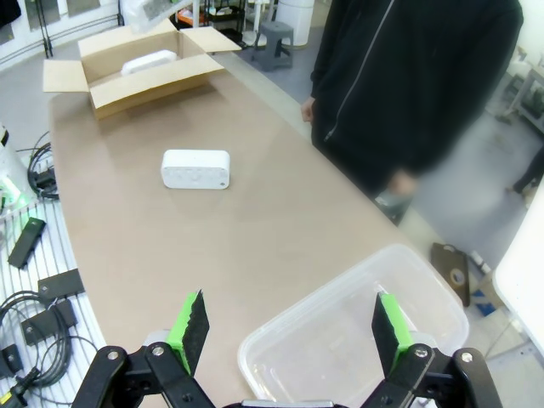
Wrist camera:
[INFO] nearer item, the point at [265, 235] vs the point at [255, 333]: the point at [255, 333]
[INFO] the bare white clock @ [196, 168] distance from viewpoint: 0.579 meters
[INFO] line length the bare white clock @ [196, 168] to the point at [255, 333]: 0.338 meters
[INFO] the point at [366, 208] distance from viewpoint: 0.656 meters
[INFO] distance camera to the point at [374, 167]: 0.815 meters
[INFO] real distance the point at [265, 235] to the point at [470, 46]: 0.597 meters
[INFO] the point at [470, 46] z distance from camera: 0.496 meters
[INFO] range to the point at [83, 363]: 0.507 meters
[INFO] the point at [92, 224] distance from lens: 0.547 meters
